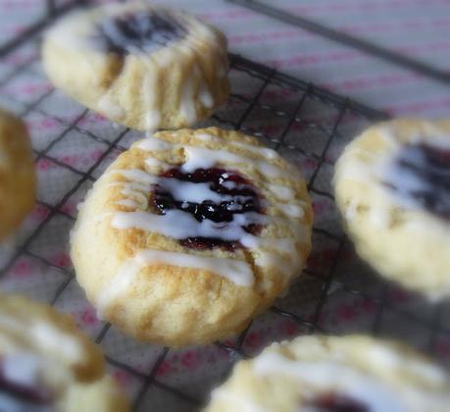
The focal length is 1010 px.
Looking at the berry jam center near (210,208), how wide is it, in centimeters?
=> The berry jam center near (210,208) is approximately 2.5 cm in width.
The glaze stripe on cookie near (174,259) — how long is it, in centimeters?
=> The longest side of the glaze stripe on cookie near (174,259) is approximately 3.2 cm.
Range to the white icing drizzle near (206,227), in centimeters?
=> Along the camera's viewing axis, the white icing drizzle near (206,227) is 22.1 cm out.
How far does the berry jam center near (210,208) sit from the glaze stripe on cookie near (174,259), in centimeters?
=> distance from the glaze stripe on cookie near (174,259) to the berry jam center near (210,208) is roughly 1.7 cm
